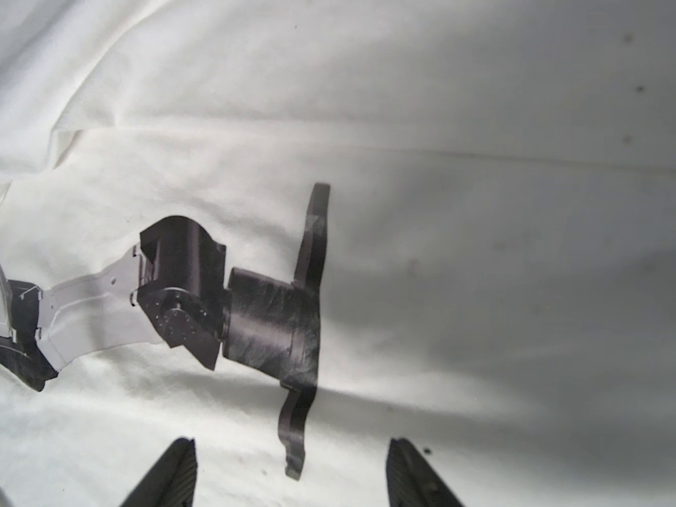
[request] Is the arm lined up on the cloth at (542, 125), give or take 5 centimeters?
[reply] No
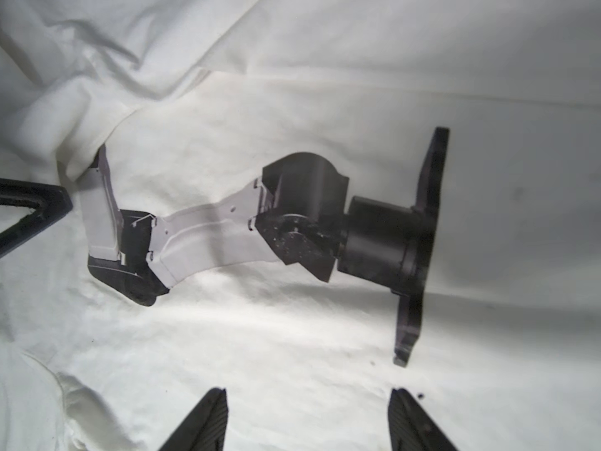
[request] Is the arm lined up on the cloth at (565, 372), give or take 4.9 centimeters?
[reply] No
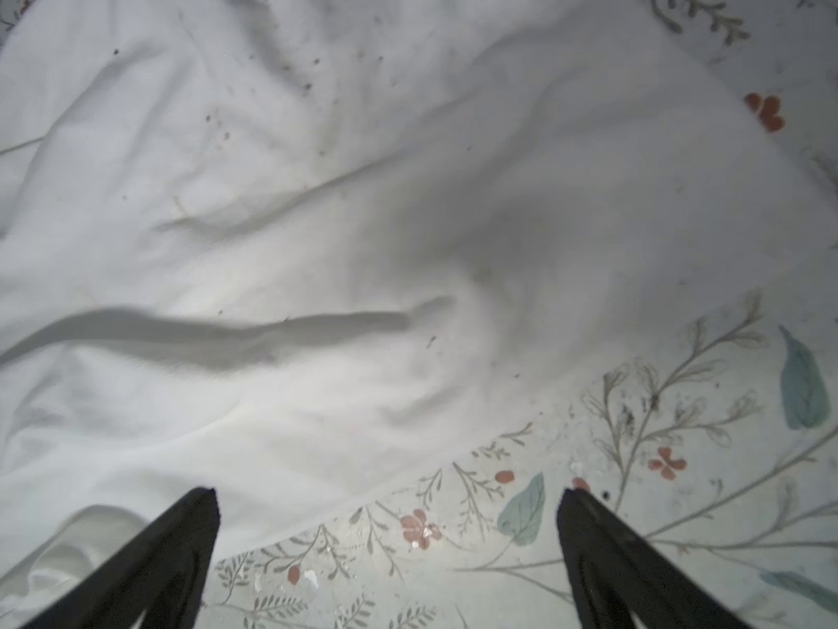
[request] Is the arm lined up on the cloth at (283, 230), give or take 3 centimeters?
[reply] No
